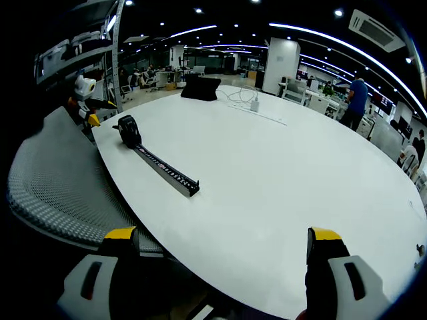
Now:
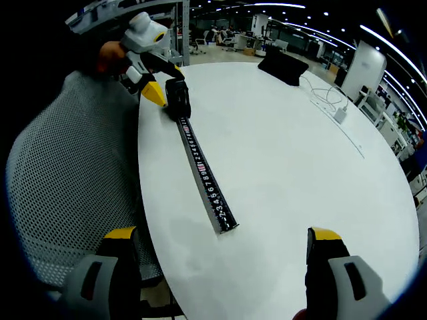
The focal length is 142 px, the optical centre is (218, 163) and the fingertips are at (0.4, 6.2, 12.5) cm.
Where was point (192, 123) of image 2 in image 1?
[144, 146]
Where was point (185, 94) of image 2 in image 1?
[134, 125]
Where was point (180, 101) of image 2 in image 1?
[133, 131]
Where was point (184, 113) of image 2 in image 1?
[136, 141]
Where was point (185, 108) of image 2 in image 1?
[136, 136]
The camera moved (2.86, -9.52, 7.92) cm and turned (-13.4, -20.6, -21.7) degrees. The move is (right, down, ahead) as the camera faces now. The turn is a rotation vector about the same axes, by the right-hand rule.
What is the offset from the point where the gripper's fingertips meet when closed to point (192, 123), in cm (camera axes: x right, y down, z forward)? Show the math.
Match in image 1: (144, 146)
Lens distortion: too large to triangulate
Depth by eye ~ 29.8 cm
Right of the camera ~ -5.7 cm
Down from the camera ~ -8.9 cm
Offset = (right, down, depth) - fingertips = (-5.7, -8.9, 29.8) - (0.4, 6.2, 12.5) = (-6.1, -15.1, 17.3) cm
Between the fingers? no
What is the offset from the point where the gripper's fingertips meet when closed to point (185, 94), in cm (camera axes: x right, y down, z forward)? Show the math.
Match in image 1: (134, 125)
Lens distortion: too large to triangulate
Depth by eye ~ 26.6 cm
Right of the camera ~ -7.0 cm
Down from the camera ~ -14.5 cm
Offset = (right, down, depth) - fingertips = (-7.0, -14.5, 26.6) - (0.4, 6.2, 12.5) = (-7.4, -20.7, 14.1) cm
Between the fingers? no
